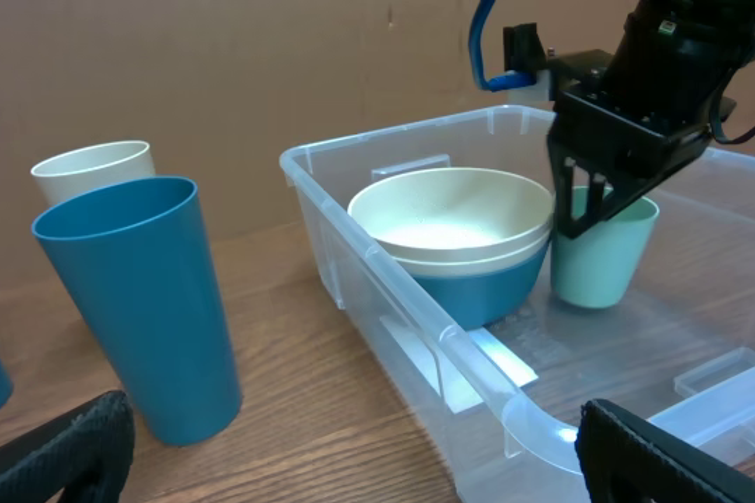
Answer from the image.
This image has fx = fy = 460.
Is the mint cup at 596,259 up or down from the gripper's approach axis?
In the tool frame, pointing straight at the mint cup at 596,259 requires the gripper to move down.
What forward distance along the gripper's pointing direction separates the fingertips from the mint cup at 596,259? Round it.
24 centimetres in the pointing direction.
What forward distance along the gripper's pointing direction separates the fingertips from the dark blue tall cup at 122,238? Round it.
14 centimetres in the pointing direction.
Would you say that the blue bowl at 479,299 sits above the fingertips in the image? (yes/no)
Yes.
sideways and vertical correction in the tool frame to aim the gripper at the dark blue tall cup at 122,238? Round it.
Move 12 centimetres left and 2 centimetres down.
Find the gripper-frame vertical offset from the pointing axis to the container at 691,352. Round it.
It's 14 centimetres down in the gripper's frame.
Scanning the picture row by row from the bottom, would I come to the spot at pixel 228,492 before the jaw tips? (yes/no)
Yes.
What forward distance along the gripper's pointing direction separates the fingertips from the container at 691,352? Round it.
20 centimetres in the pointing direction.
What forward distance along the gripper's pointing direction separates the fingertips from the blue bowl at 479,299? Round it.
22 centimetres in the pointing direction.
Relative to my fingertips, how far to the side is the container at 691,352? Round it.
I'd say 25 centimetres right.
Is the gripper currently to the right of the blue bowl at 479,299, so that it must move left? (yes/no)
No.
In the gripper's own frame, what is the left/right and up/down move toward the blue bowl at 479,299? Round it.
It's 9 centimetres right and 11 centimetres down in the gripper's frame.
